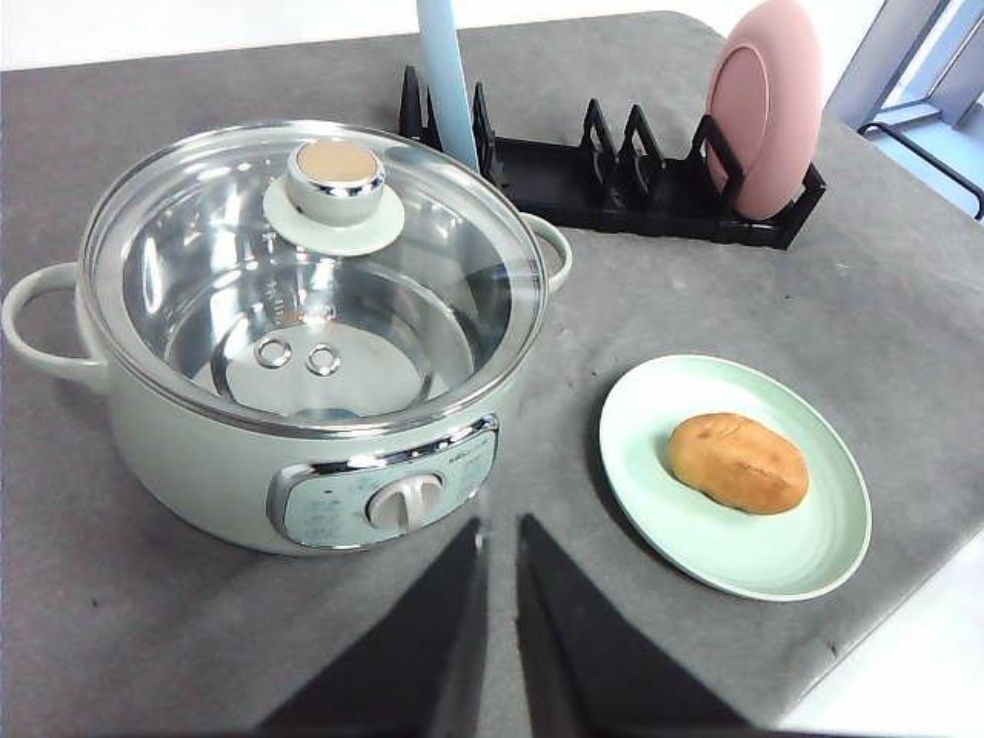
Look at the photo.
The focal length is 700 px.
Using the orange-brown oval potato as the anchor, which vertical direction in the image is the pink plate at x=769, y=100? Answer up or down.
up

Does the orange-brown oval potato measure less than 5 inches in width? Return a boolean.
true

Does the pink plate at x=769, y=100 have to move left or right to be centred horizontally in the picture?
left

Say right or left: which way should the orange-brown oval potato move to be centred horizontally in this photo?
left

